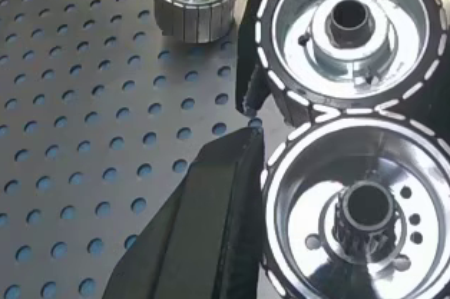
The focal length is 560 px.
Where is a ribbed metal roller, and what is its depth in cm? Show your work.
Position in the image: (351, 20)
Opposite edges: (257, 42), (446, 26)
Size in pixels = sqrt((446 - 257)^2 + (42 - 26)^2) = 190 px
True size ≈ 4.0 cm
Depth = focal length * true size / size in pixels = 560 * 4.0 / 190 = 11.8 cm
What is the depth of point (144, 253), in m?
0.074
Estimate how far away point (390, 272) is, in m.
0.098
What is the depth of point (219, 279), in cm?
6.8
